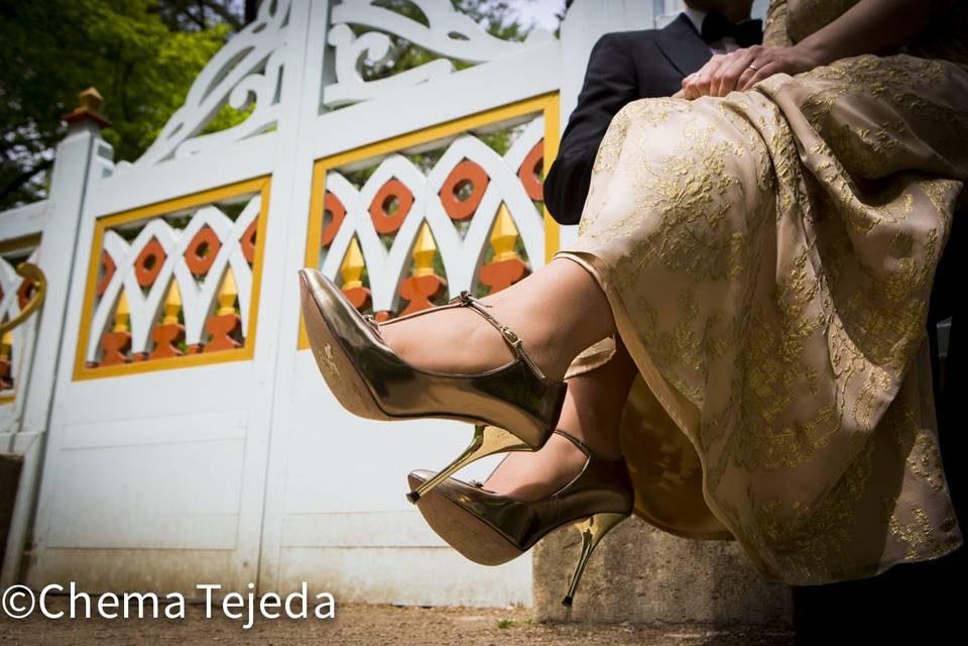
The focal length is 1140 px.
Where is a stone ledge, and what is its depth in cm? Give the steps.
Pixel: (656, 581)
Endpoints: (533, 569), (792, 596)
Apparent span = √((792 - 533)² + (596 - 569)²) = 260 px
Physical span ≈ 35.4 cm
Depth = focal length × physical span / apparent span = 1140 × 35.4 / 260 = 155.2 cm
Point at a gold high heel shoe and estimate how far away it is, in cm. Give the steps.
Pixel: (427, 393)
Endpoints: (306, 326), (552, 431)
Apparent span = √((552 - 306)² + (431 - 326)²) = 267 px
Physical span ≈ 23.8 cm
Depth = focal length × physical span / apparent span = 1140 × 23.8 / 267 = 101.6 cm
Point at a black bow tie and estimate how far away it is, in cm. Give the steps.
Pixel: (731, 29)
Endpoints: (703, 25), (762, 34)
Apparent span = √((762 - 703)² + (34 - 25)²) = 60 px
Physical span ≈ 8.4 cm
Depth = focal length × physical span / apparent span = 1140 × 8.4 / 60 = 159.6 cm
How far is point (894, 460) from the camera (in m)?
1.13
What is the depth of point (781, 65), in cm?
124.7
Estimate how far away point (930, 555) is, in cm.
109.4
